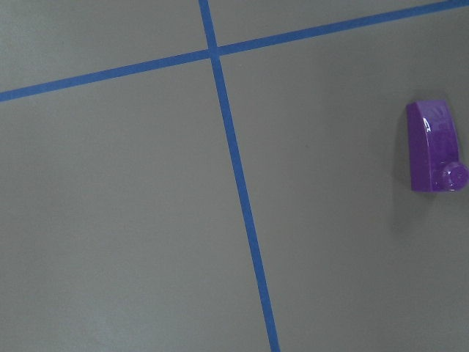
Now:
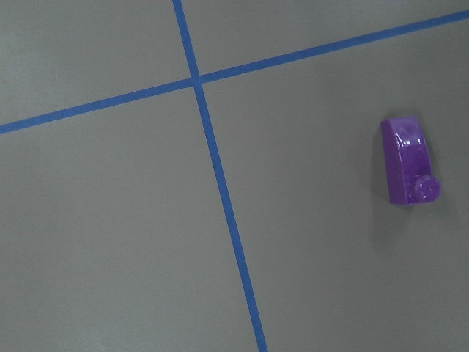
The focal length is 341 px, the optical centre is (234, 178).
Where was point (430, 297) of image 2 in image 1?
[447, 288]
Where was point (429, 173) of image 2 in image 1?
[456, 160]
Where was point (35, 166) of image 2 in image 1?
[40, 136]
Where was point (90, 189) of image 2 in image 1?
[97, 163]
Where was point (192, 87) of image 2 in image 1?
[209, 59]
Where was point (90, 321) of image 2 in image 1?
[94, 301]
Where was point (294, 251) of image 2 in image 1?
[309, 237]
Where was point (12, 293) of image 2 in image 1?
[13, 269]
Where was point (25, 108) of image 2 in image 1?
[30, 75]
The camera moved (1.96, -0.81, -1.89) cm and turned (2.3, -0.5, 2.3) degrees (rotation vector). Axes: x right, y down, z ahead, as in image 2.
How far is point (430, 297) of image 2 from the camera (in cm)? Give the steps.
In image 1: (447, 288)
Lens distortion: small
With the camera's turn undone = (447, 288) rotated by (-2.3, 0.5, -2.3) degrees = (459, 295)
Shift in x = 459 - 430 = 29 px
Pixels from centre = 459 - 234 = 225 px
Depth = (focal length * move right - pixels from centre * move ahead) / shift = (341 * 1.96 - 225 * (-1.89)) / 29 = (668.36 - (-425.25)) / 29 = 1093.61 / 29 = 37.7 cm
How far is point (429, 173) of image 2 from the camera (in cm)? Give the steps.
In image 1: (456, 160)
Lens distortion: small
With the camera's turn undone = (456, 160) rotated by (-2.3, 0.5, -2.3) degrees = (459, 165)
Shift in x = 459 - 429 = 30 px
Pixels from centre = 459 - 234 = 225 px
Depth = (focal length * move right - pixels from centre * move ahead) / shift = (341 * 1.96 - 225 * (-1.89)) / 30 = (668.36 - (-425.25)) / 30 = 1093.61 / 30 = 36.5 cm
